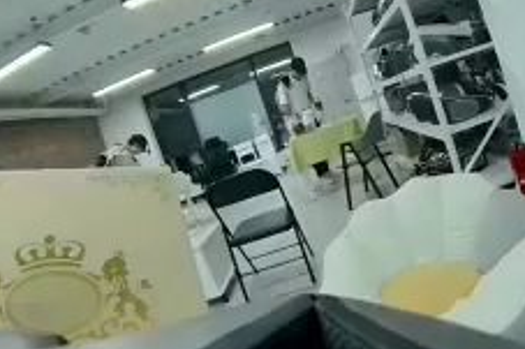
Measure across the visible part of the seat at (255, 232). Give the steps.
Actual size ≈ 45.8 cm
Opposite edges: (228, 243), (295, 218)
Size in pixels = √((295 - 228)² + (243 - 218)²) = 72 px
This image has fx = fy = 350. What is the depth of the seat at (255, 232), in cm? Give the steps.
Distance from the camera = focal length · actual size / size in pixels = 350 · 45.8 / 72 = 222.6 cm
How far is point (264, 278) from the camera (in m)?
2.363
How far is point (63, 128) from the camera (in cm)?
575.4
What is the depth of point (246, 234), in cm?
213.2
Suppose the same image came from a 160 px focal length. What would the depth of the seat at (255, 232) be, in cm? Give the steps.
Distance from the camera = focal length · actual size / size in pixels = 160 · 45.8 / 72 = 101.8 cm
